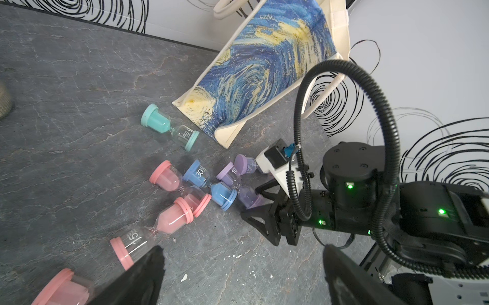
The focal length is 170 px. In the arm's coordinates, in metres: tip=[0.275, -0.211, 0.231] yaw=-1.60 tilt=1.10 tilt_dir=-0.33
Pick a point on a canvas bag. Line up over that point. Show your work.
Canvas bag: pixel (291, 34)
Going straight down, the gripper lands at: (168, 260)
Error right in the image ≈ 0.071 m
Error up in the image ≈ 0.264 m
Image right, in the arm's axes = (cos(yaw), sin(yaw)) = (cos(-1.60), sin(-1.60)) = (-0.029, -1.000)
Image up, in the arm's axes = (-sin(yaw), cos(yaw)) = (1.000, -0.029)
Move = error right × image right + error up × image up = 0.071 × (-0.029, -1.000) + 0.264 × (1.000, -0.029) = (0.262, -0.079) m
Goal = tip + move = (0.275, -0.211) + (0.262, -0.079) = (0.537, -0.290) m
Distance to move = √(0.262² + (-0.079)²) = 0.274 m
Lined up before moving (within 0.02 m)? 0.274 ≥ 0.02, so no
